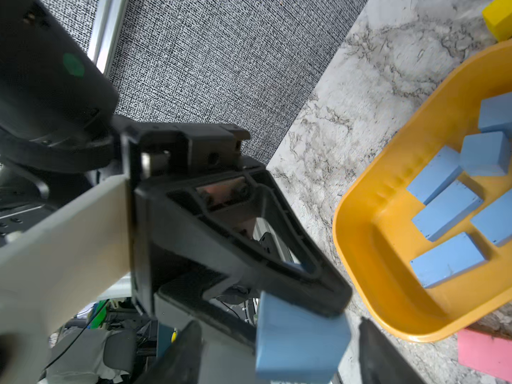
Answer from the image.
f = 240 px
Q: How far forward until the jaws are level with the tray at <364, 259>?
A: 16.8 cm.
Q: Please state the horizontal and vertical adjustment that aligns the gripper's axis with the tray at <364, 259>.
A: Right: 10.2 cm, then down: 10.2 cm.
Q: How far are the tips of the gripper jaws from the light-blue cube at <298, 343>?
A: 1.1 cm.
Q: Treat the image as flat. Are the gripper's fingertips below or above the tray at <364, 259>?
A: Below.
